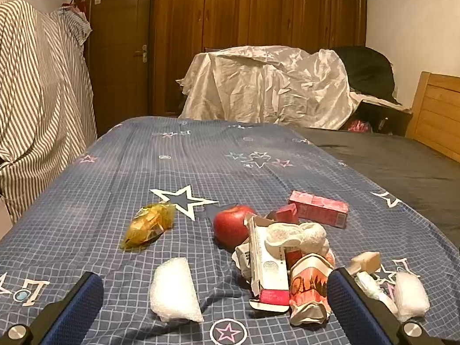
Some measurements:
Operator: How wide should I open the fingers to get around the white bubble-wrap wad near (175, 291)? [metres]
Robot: 0.056 m
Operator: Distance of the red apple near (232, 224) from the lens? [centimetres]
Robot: 43.1 cm
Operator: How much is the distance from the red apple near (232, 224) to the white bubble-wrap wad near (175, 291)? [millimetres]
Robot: 168 mm
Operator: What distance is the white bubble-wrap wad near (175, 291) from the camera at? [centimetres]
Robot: 29.4 cm
